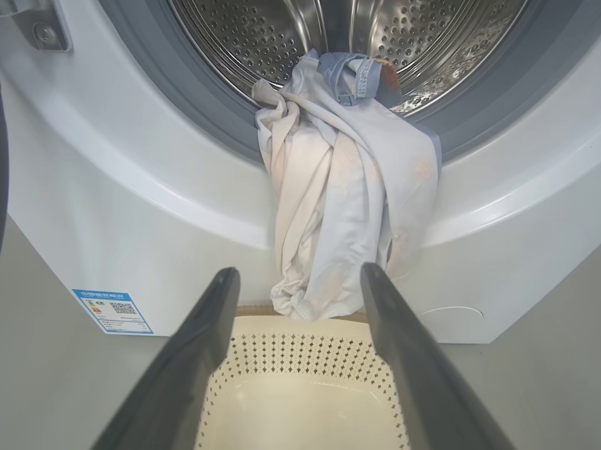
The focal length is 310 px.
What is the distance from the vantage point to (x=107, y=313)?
36.7 centimetres

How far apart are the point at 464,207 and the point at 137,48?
0.913 ft

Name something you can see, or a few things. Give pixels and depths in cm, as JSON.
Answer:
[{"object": "grey gasket", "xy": [190, 94], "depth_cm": 20.5}, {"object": "hanging clothes", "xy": [347, 187], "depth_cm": 21.8}, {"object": "steel drum", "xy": [283, 31], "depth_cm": 45.1}, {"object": "blue label", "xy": [111, 311], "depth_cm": 36.3}]

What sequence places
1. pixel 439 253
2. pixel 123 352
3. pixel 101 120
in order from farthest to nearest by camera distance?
pixel 123 352 → pixel 439 253 → pixel 101 120

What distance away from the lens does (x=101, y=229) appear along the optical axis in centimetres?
26.7

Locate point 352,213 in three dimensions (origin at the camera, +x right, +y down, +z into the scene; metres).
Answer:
(0.038, -0.008, 0.221)

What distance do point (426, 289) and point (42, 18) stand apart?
38.5 cm

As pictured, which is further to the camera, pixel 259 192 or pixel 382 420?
pixel 382 420

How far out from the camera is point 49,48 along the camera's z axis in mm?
179

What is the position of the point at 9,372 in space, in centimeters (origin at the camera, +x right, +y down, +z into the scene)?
(-37.1, 18.8, 38.4)

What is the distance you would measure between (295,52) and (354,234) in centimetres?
36.9

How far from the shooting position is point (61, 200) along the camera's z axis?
245 millimetres

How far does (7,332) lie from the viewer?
420 mm

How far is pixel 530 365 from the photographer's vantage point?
43.0 cm

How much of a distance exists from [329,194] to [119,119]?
0.157m

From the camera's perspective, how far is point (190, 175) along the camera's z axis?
247 millimetres

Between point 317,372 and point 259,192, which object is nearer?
point 259,192

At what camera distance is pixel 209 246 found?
0.283m
